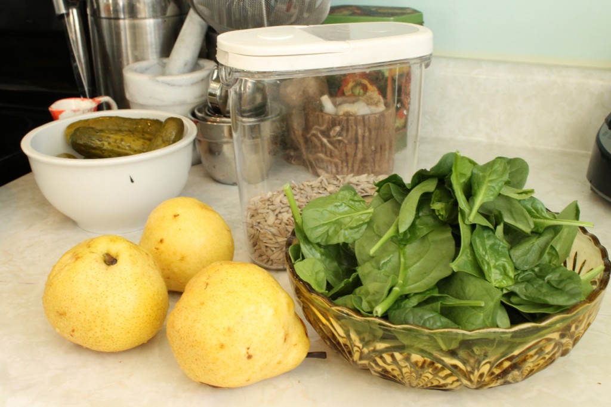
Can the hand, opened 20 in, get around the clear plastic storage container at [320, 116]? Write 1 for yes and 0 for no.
1
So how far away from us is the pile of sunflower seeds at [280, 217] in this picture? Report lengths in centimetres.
75.5 cm.
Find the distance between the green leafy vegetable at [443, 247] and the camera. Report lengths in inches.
23.7 in.
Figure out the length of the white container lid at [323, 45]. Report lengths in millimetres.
164 mm.
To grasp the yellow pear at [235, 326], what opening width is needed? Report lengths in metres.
0.084 m.
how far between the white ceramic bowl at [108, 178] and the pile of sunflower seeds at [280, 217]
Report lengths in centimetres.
15.8 cm.
